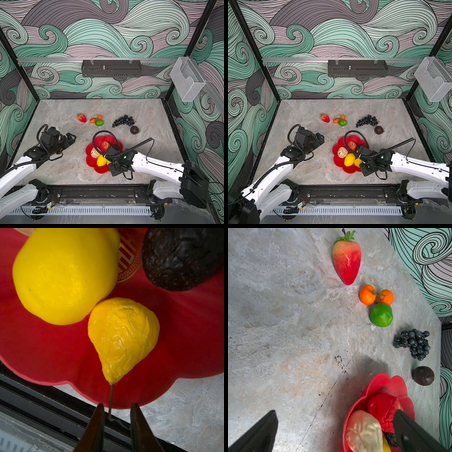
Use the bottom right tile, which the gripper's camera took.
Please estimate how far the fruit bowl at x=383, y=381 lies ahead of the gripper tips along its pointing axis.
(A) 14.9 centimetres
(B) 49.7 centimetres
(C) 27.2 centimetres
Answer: (A)
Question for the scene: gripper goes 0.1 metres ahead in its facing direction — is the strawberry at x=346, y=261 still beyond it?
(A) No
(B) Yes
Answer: (B)
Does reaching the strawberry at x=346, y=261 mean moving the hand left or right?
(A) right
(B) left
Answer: (A)
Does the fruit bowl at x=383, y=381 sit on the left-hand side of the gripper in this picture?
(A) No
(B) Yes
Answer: (A)
